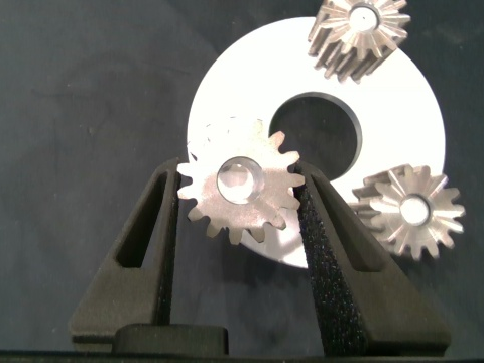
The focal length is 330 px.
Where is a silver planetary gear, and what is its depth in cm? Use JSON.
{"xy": [406, 210], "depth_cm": 14.6}
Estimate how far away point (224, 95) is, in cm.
18.5
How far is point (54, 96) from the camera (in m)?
0.194
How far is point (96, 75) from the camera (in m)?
0.196
